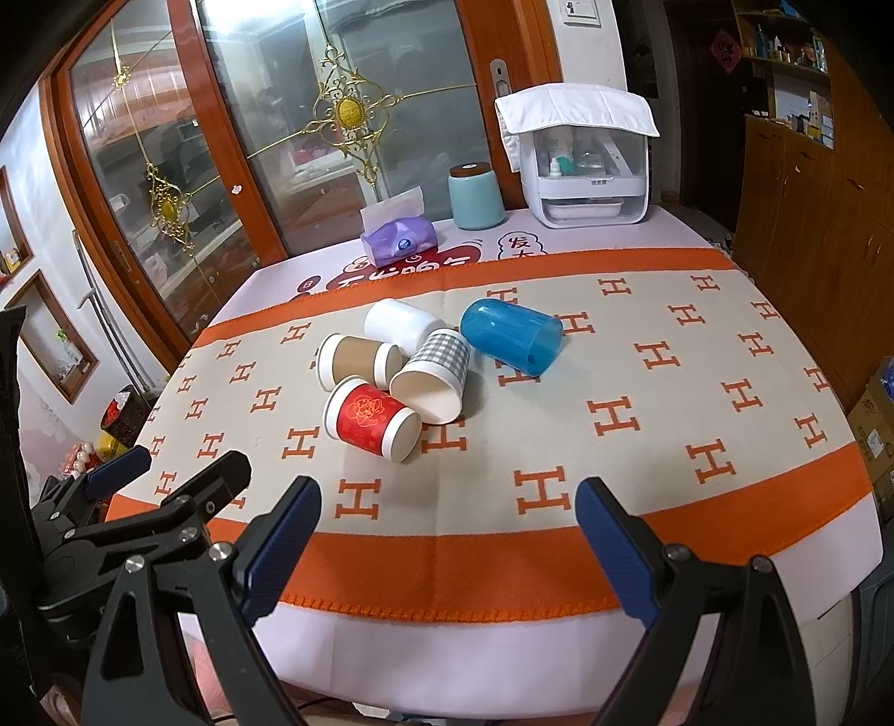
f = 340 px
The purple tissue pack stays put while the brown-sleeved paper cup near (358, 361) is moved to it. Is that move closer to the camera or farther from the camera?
farther
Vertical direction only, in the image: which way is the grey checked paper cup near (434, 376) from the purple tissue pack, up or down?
down
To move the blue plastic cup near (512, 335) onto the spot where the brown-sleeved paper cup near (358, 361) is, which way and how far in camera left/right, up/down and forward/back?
0.167 metres left, 0.024 metres down, 0.023 metres forward
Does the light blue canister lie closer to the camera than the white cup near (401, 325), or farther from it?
farther
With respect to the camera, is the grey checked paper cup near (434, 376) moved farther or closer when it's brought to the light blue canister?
farther
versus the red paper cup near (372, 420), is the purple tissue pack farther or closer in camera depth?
farther
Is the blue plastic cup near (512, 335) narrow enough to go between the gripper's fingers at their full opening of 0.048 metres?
no
